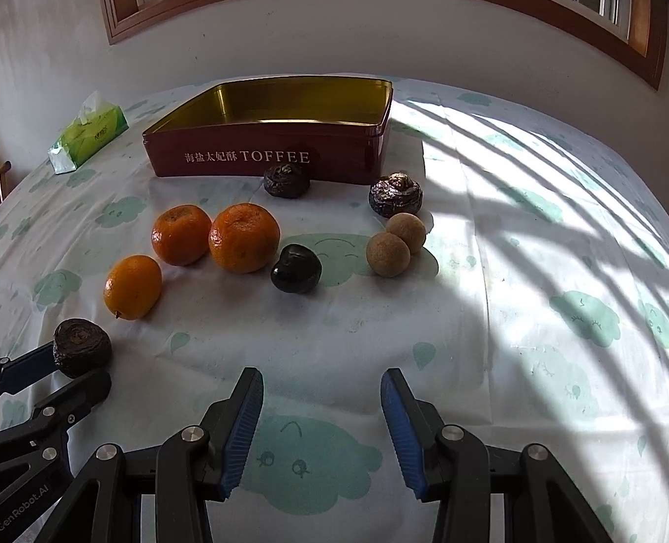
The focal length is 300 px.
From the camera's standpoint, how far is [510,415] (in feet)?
0.382

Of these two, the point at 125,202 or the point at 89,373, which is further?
the point at 125,202

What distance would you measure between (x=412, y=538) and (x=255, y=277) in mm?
159

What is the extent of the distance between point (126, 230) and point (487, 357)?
0.914ft

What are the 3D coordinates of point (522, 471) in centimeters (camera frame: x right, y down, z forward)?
(5.2, 5.2, 5.6)

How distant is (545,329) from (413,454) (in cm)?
13.2

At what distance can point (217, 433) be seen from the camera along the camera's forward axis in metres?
0.071

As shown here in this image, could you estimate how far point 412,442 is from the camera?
0.239ft

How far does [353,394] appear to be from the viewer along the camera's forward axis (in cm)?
12.9

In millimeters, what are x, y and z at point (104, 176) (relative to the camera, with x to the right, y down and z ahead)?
(-292, -132, 292)

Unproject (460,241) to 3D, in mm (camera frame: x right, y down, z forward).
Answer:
(86, -21, 193)

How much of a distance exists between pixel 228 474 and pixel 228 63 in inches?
33.67

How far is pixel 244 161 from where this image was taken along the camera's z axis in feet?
0.782

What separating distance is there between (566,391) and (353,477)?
12.4cm

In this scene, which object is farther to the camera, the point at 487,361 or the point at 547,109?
the point at 547,109

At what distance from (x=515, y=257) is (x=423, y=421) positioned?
0.156 metres

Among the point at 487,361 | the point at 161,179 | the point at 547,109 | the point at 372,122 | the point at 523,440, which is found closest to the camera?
the point at 523,440

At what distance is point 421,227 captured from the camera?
0.176 meters

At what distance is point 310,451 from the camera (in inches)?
4.40

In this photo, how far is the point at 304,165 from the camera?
231 millimetres

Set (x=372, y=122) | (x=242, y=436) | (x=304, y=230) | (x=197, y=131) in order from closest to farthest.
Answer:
(x=242, y=436) → (x=304, y=230) → (x=197, y=131) → (x=372, y=122)

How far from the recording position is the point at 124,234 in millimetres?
209

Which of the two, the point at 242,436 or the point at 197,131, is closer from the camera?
the point at 242,436
